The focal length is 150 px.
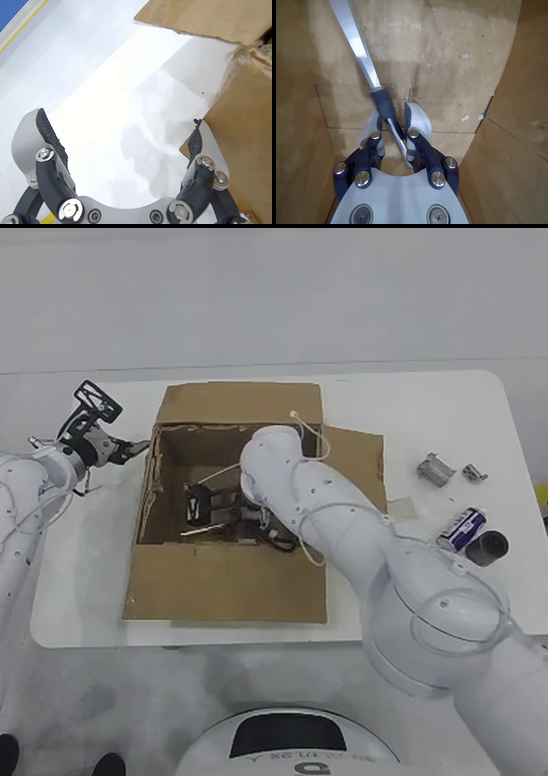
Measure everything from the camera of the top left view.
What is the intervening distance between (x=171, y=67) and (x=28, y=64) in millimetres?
1911

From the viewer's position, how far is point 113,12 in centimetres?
137.5

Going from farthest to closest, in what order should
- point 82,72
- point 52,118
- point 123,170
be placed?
point 82,72 > point 52,118 > point 123,170

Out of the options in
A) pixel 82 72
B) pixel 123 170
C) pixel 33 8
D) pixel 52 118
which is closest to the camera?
pixel 123 170

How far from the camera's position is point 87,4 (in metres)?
1.540

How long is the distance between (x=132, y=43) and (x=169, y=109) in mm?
163

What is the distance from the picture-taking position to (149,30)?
0.301 meters

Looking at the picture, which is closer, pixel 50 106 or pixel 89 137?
pixel 89 137

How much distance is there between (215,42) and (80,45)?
4.644ft

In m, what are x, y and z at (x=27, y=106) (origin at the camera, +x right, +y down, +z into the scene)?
(-1.096, -0.063, 1.383)

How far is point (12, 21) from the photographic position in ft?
6.079

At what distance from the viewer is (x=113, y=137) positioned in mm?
251

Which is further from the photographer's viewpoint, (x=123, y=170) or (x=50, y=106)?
(x=50, y=106)

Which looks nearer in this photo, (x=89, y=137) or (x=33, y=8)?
(x=89, y=137)

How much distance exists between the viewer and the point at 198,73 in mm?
244

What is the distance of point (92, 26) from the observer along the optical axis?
1404 millimetres

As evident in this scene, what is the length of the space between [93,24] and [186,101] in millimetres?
1532

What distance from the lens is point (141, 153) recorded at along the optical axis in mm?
230

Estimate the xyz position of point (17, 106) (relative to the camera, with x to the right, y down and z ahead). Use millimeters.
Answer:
(-1244, -60, 1428)

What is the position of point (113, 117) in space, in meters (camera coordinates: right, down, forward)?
(-0.040, 0.009, 0.264)

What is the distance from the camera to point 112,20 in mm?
1343

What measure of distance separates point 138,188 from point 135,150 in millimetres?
56

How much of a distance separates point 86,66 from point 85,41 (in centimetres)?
28.2
